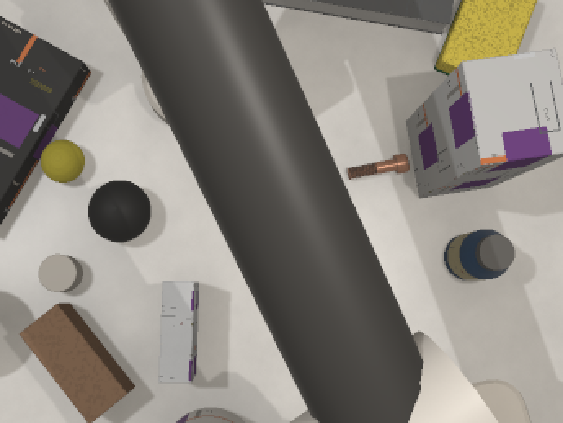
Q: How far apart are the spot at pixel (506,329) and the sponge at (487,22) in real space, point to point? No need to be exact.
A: ~29 cm
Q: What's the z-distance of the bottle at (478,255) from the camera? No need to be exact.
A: I'd say 69 cm.
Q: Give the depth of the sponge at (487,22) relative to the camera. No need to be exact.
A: 77 cm.
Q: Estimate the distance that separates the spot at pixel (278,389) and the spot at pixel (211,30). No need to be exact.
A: Approximately 50 cm.
